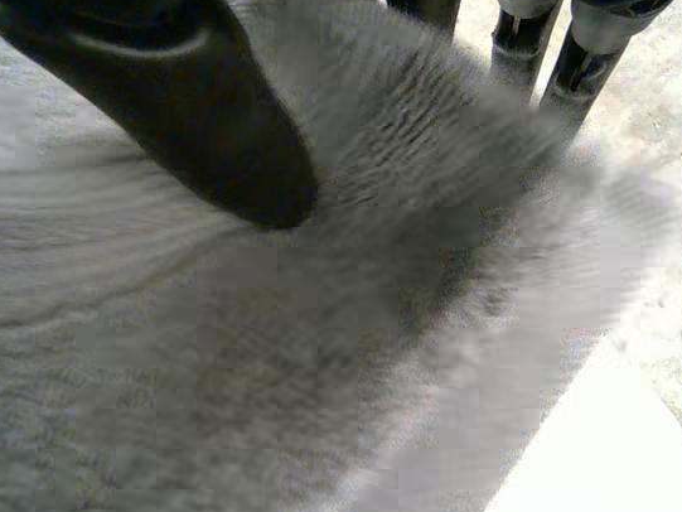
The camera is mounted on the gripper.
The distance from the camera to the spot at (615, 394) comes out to 41.8 cm.
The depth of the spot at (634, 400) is 43.3 cm.
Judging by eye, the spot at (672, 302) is 46.1 cm from the camera.
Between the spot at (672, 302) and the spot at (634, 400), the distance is 10.4 cm.
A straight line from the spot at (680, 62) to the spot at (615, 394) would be 29.5 cm long.
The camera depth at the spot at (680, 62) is 42.5 cm.
